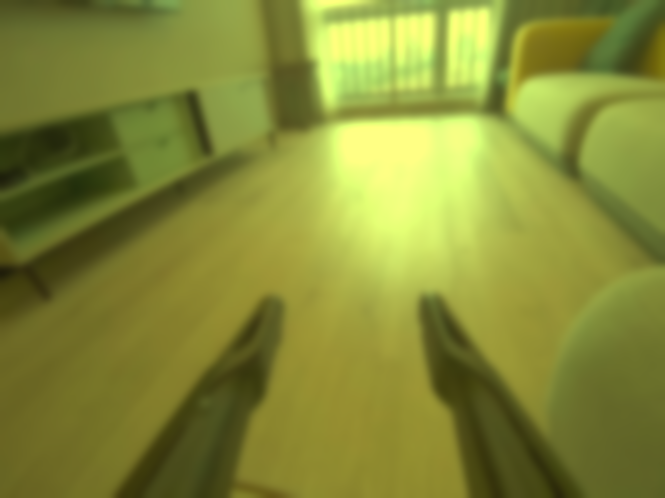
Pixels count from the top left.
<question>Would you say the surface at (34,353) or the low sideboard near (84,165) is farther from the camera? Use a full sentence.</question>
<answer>Comparing how far the surface at (34,353) and the low sideboard near (84,165) are from the camera, the farther is the low sideboard near (84,165).</answer>
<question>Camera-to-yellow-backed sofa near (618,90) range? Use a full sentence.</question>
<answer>The range from the camera to the yellow-backed sofa near (618,90) is 1.270 meters.</answer>
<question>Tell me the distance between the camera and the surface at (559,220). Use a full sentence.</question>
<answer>Looking through the camera, the surface at (559,220) is about 1.144 meters away.</answer>
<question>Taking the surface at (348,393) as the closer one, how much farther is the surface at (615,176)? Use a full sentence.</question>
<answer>The depth gap between the surface at (348,393) and the farther surface at (615,176) is 0.367 meters.</answer>
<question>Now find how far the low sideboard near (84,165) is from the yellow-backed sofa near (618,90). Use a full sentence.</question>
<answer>The distance of the yellow-backed sofa near (618,90) from the low sideboard near (84,165) is about 2.022 meters.</answer>
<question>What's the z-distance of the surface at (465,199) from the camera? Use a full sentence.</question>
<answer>The distance between the lens and the surface at (465,199) is 1.395 meters.</answer>
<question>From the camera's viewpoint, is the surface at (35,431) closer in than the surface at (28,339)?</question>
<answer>yes</answer>
